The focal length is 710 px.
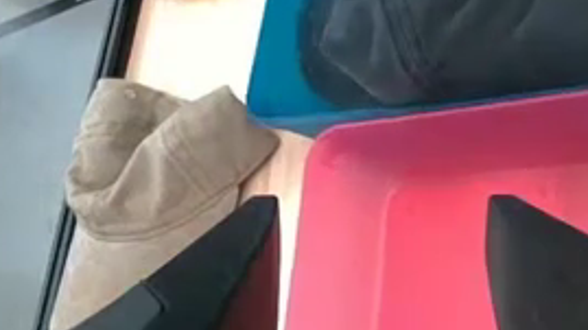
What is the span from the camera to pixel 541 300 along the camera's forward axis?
0.085 metres

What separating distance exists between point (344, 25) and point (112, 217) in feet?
0.769

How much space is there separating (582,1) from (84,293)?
1.243ft

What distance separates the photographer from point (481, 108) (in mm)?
329

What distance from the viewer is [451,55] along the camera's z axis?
31.1 centimetres

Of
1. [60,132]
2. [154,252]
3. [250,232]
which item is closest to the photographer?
[250,232]

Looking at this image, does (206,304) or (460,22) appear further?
(460,22)

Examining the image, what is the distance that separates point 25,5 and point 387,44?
3235 millimetres

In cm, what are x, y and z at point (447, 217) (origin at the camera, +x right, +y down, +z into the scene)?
(8.6, 2.9, 39.7)

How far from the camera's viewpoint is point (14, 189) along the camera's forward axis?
2.694m

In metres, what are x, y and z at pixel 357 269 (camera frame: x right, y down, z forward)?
(0.036, 0.059, 0.405)

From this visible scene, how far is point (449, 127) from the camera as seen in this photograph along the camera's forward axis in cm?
35.8

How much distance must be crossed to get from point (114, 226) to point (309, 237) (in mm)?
175

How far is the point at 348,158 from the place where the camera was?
0.398 meters

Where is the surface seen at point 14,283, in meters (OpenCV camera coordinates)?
(-0.942, 0.394, 2.461)

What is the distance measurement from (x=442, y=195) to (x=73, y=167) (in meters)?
0.295

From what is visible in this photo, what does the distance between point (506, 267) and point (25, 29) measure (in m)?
3.332

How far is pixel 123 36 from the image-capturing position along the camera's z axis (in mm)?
661

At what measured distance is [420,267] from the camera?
0.399 metres

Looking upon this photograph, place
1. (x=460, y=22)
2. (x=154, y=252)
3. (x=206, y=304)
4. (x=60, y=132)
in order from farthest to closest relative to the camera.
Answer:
(x=60, y=132)
(x=154, y=252)
(x=460, y=22)
(x=206, y=304)

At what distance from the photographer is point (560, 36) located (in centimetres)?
30.1

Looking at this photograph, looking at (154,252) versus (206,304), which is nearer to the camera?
(206,304)
